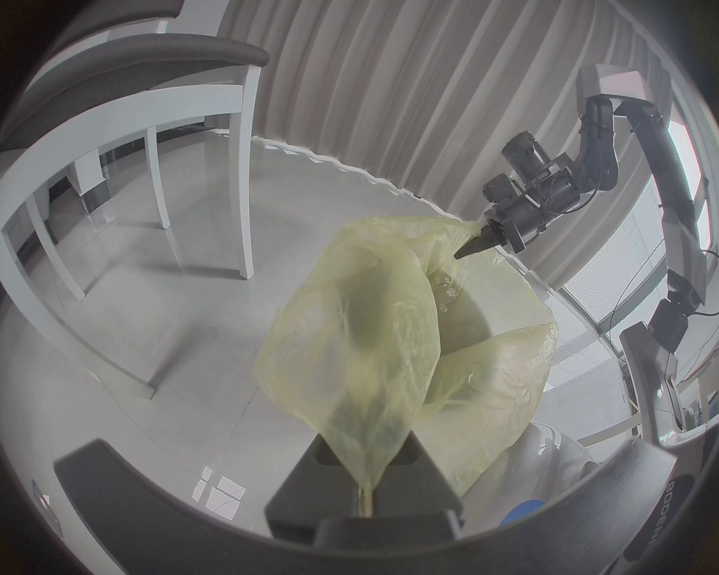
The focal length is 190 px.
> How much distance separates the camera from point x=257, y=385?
305 mm
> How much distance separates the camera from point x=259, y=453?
235 mm
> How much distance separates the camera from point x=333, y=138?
1107 mm
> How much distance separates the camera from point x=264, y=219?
598 mm
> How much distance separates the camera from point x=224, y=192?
633 mm
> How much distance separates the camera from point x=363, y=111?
920 mm
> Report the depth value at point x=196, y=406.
239 mm
